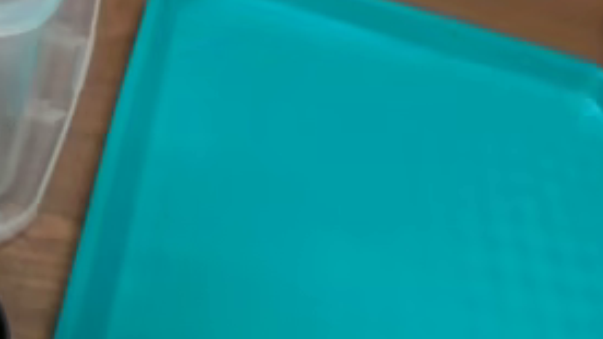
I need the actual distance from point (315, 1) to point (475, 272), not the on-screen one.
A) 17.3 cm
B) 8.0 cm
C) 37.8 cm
A
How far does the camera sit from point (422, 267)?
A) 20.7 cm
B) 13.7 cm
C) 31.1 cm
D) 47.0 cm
C
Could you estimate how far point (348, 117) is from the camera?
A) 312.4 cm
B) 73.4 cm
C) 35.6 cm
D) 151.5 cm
C
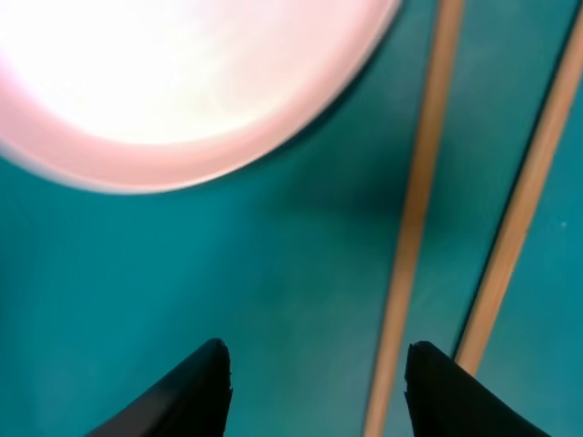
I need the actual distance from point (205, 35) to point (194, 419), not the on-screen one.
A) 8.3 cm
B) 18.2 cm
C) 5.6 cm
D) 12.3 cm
D
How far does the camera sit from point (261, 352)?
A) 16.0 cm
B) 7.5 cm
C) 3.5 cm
A
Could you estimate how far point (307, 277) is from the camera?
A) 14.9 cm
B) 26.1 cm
A
